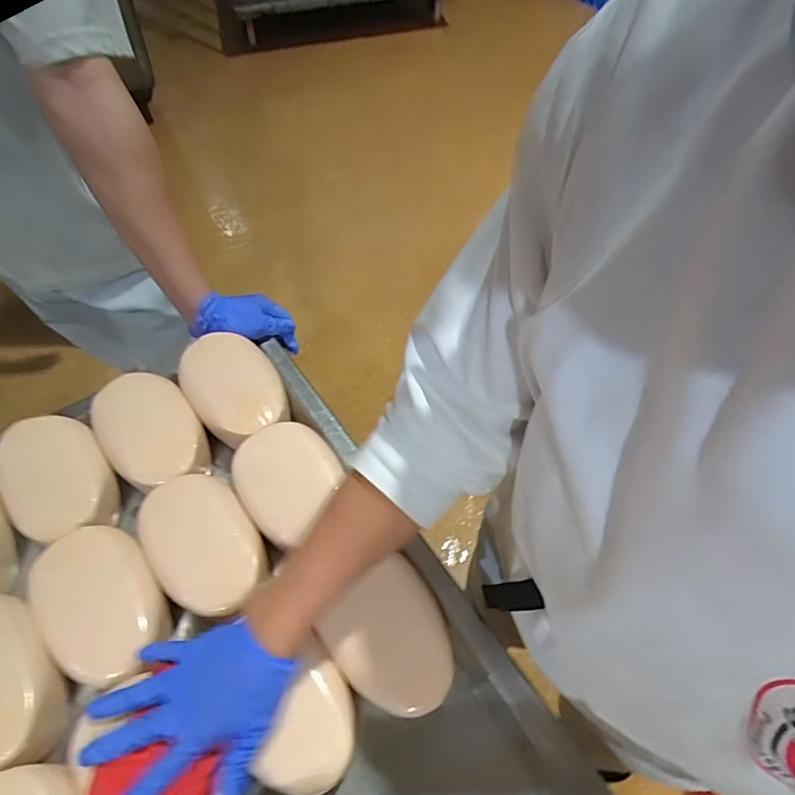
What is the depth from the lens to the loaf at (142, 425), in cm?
59.0
